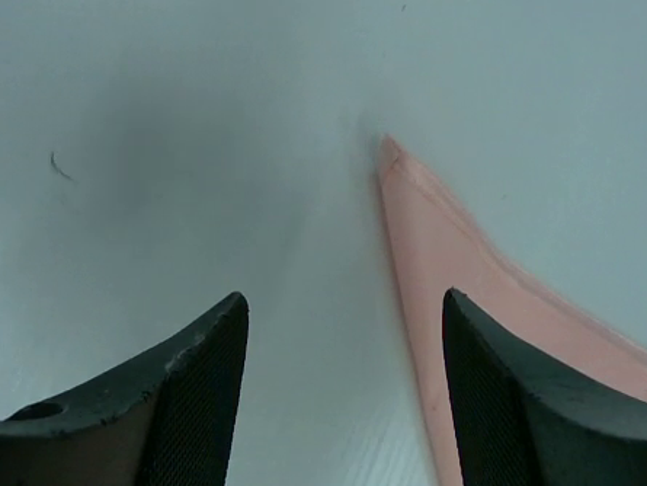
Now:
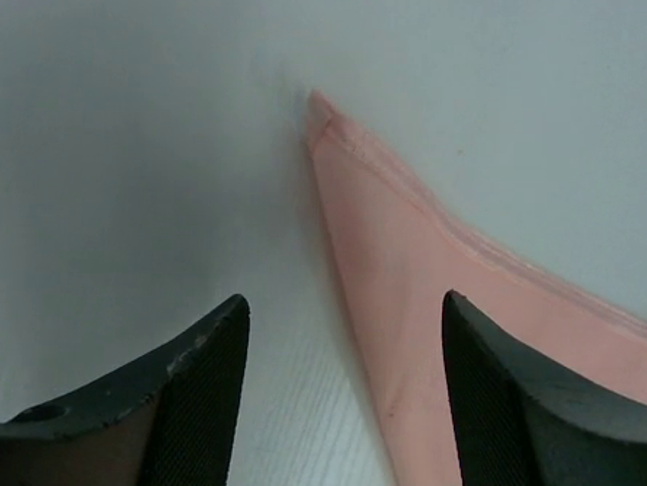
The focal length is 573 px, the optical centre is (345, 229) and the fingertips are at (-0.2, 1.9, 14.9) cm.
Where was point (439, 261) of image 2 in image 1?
[482, 283]
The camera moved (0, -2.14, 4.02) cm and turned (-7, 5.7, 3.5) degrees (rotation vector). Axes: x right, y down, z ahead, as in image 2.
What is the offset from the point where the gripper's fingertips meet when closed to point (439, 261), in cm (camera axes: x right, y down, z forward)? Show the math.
Match in image 1: (482, 283)
Lens distortion: small
With the camera's turn undone = (482, 283) rotated by (7, -5.7, -3.5) degrees = (423, 206)
Disparity in y = 206 - 261 = -55 px
Pixels from centre = 206 - 229 = -23 px
Depth = (focal length * move down - pixels from centre * move ahead) / disparity = (573 * (-2.14) - (-23) * 4.02) / (-55) = (-1226.22 - (-92.46)) / (-55) = -1133.76 / (-55) = 20.6 cm
Right of the camera = (x - centre x) * depth / focal length = (439 - 345) * 20.6 / 573 = 3.4 cm
Down from the camera = (y - centre y) * depth / focal length = (261 - 229) * 20.6 / 573 = 1.2 cm
Offset = (right, down, depth) - fingertips = (3.4, 1.2, 20.6) - (-0.2, 1.9, 14.9) = (3.6, -0.7, 5.7) cm
Is that point where the fingertips would close? no
